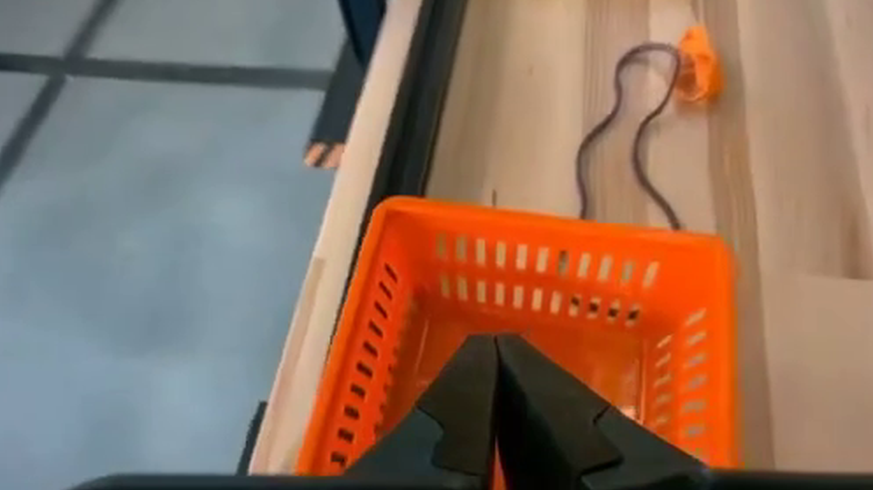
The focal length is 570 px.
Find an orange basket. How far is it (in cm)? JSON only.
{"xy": [548, 322], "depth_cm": 21.7}
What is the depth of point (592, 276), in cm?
19.0
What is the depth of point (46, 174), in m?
1.430
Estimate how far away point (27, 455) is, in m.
1.103
